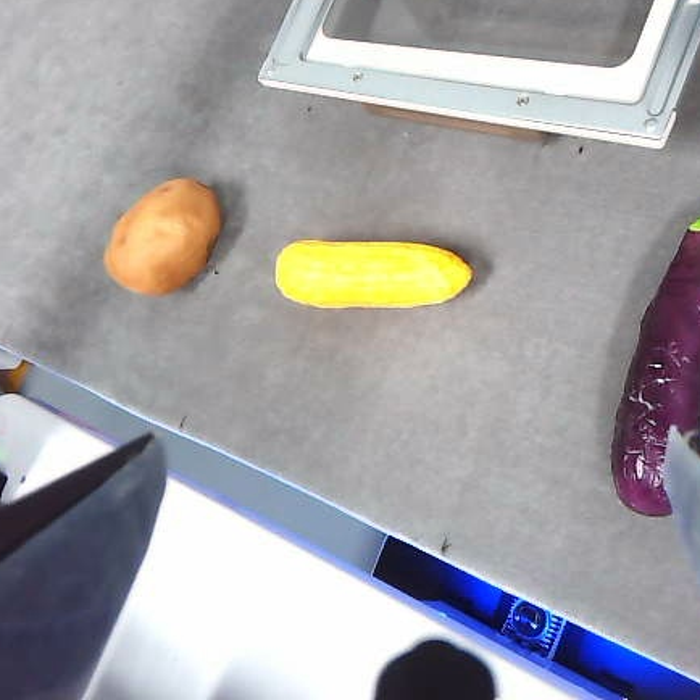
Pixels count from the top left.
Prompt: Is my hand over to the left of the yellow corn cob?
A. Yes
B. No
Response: B

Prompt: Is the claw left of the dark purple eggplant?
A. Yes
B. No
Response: A

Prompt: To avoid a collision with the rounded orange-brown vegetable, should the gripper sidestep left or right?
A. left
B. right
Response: B

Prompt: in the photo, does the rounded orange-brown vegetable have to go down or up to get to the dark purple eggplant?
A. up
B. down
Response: B

